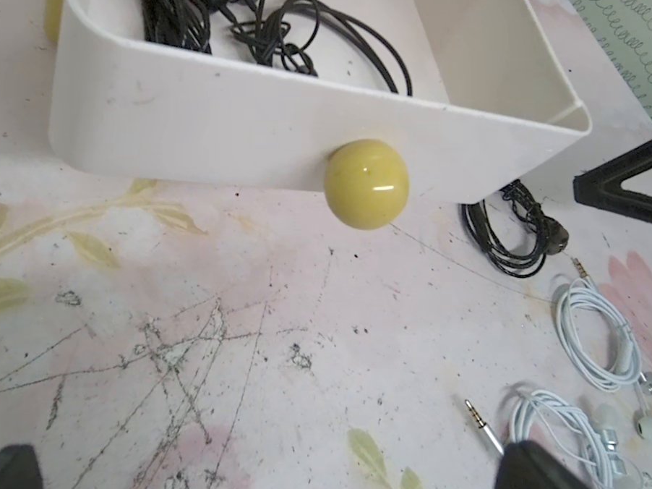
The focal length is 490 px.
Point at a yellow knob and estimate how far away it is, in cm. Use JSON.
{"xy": [365, 183], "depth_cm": 15.7}
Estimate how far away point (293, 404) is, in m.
0.229
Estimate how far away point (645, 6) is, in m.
0.645
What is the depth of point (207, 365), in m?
0.220
